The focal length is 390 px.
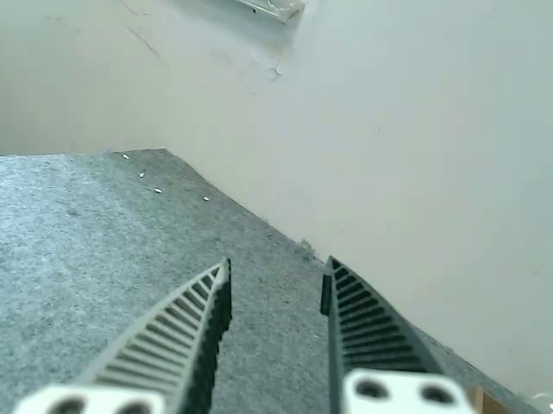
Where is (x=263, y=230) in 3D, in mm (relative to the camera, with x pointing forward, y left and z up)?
(568, 15, -32)

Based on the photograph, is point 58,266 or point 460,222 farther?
point 460,222

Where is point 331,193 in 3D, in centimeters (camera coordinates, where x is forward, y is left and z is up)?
(58.0, -8.5, 2.3)

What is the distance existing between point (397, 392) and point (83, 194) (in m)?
0.452

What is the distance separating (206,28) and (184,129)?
17.2 centimetres

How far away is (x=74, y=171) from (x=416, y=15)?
0.455 metres

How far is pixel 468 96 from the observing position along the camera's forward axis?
459 millimetres

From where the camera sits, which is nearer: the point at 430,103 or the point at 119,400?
the point at 119,400

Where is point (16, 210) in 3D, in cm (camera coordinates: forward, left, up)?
(38.3, 25.2, -0.1)

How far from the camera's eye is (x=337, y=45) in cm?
52.3

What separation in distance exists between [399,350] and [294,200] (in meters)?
0.527

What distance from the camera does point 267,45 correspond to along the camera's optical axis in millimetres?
575

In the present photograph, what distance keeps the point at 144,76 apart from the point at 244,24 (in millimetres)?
231

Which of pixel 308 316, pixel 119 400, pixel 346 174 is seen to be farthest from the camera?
pixel 346 174

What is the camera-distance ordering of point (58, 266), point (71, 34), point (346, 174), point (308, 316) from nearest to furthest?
1. point (58, 266)
2. point (308, 316)
3. point (346, 174)
4. point (71, 34)

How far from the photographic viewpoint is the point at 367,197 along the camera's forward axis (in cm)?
55.4

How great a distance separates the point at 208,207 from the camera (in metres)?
0.556

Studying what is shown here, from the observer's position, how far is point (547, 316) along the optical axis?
472 mm

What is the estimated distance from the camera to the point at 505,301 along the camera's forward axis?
1.618ft

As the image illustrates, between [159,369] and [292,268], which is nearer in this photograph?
[159,369]

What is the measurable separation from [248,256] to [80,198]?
0.205m

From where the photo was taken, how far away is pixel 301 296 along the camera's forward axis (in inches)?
18.29

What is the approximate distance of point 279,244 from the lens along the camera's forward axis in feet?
1.814
